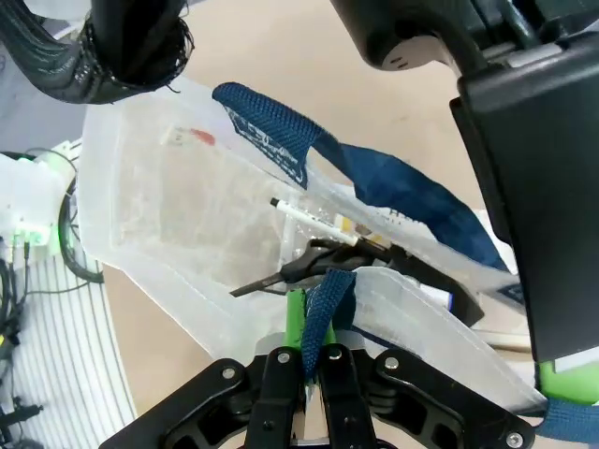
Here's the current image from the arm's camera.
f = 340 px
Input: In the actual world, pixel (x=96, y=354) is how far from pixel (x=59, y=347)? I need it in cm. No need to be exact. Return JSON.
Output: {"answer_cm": 11}
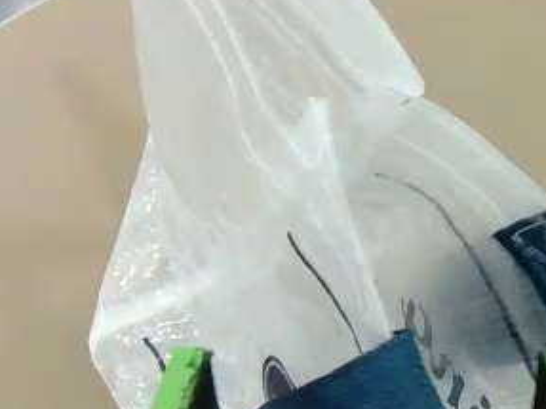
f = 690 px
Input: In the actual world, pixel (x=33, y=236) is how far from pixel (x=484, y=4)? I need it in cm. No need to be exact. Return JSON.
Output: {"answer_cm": 30}
